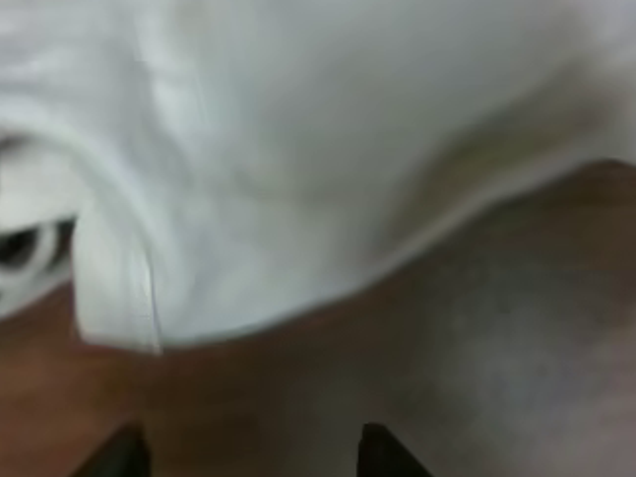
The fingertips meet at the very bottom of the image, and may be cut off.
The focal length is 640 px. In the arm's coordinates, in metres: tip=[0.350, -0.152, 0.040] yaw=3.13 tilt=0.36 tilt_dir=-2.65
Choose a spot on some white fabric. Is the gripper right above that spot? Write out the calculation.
White fabric: pixel (254, 101)
Spot straight below the gripper: (185, 321)
Offset right in the picture ~ 0.016 m
Offset up in the picture ~ 0.047 m
Picture right, in the arm's axes = (cos(yaw), sin(yaw)) = (cos(3.13), sin(3.13)) = (-1.000, 0.012)
Picture up, in the arm's axes = (-sin(yaw), cos(yaw)) = (-0.012, -1.000)
Move = offset right * picture right + offset up * picture up = 0.016 * (-1.000, 0.012) + 0.047 * (-0.012, -1.000) = (-0.017, -0.047) m
Goal = tip + move = (0.350, -0.152) + (-0.017, -0.047) = (0.333, -0.199) m
Length of the move = sqrt((-0.017)**2 + (-0.047)**2) = 0.050 m
Lined up (within 0.02 m)? 0.050 >= 0.02, so no
